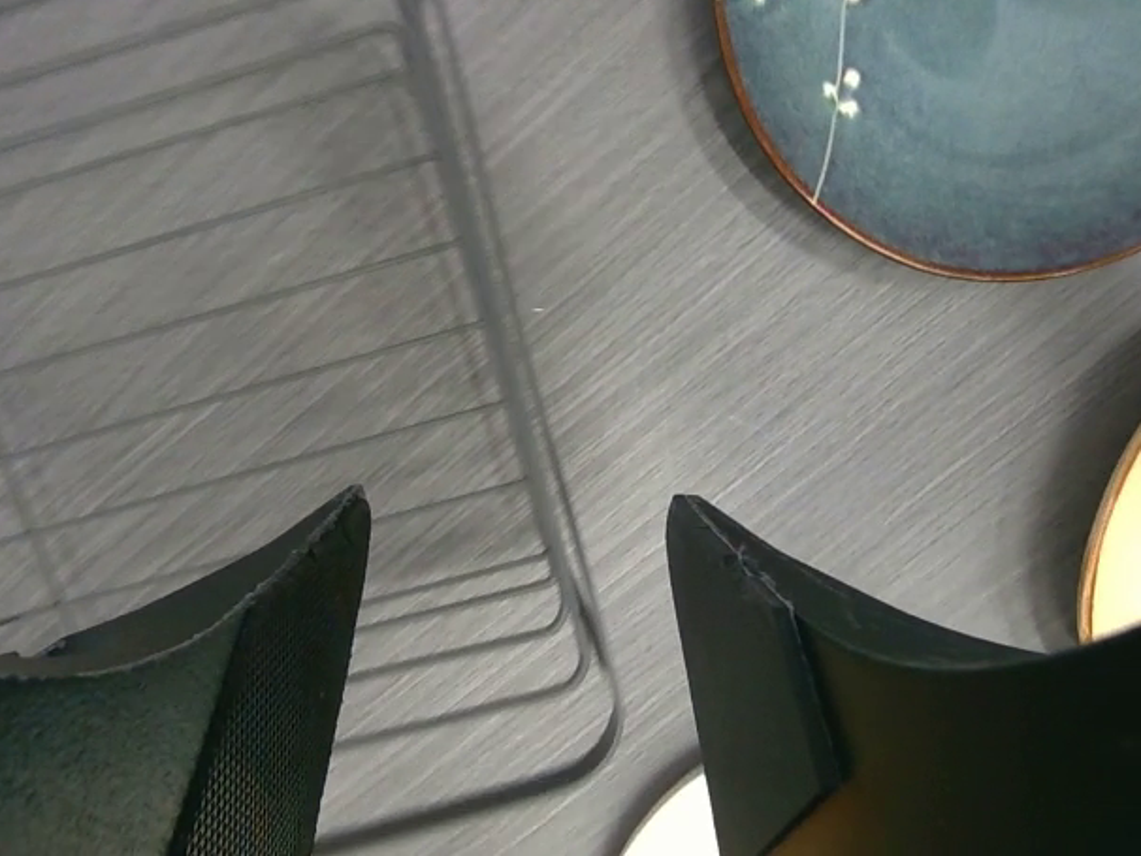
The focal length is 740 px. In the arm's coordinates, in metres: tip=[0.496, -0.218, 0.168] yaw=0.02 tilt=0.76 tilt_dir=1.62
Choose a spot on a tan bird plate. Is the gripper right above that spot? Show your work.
Tan bird plate: at (1109, 591)
Where the gripper would land: (539, 410)
Offset right in the image ~ 0.221 m
Offset up in the image ~ -0.068 m
Image right, in the arm's axes = (cos(yaw), sin(yaw)) = (cos(0.02), sin(0.02)) = (1.000, 0.020)
Image up, in the arm's axes = (-sin(yaw), cos(yaw)) = (-0.020, 1.000)
Move = offset right * image right + offset up * image up = 0.221 * (1.000, 0.020) + (-0.068) * (-0.020, 1.000) = (0.222, -0.064) m
Goal = tip + move = (0.496, -0.218) + (0.222, -0.064) = (0.718, -0.282) m
Length of the move = sqrt(0.222**2 + (-0.064)**2) = 0.231 m
Lined up (within 0.02 m)? 0.231 >= 0.02, so no
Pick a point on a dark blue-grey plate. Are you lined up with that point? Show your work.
Dark blue-grey plate: at (976, 145)
Where the gripper would land: (539, 410)
Offset right in the image ~ 0.159 m
Offset up in the image ~ 0.099 m
Image right, in the arm's axes = (cos(yaw), sin(yaw)) = (cos(0.02), sin(0.02)) = (1.000, 0.020)
Image up, in the arm's axes = (-sin(yaw), cos(yaw)) = (-0.020, 1.000)
Move = offset right * image right + offset up * image up = 0.159 * (1.000, 0.020) + 0.099 * (-0.020, 1.000) = (0.157, 0.102) m
Goal = tip + move = (0.496, -0.218) + (0.157, 0.102) = (0.653, -0.116) m
Length of the move = sqrt(0.157**2 + 0.102**2) = 0.187 m
Lined up (within 0.02 m)? 0.187 >= 0.02, so no
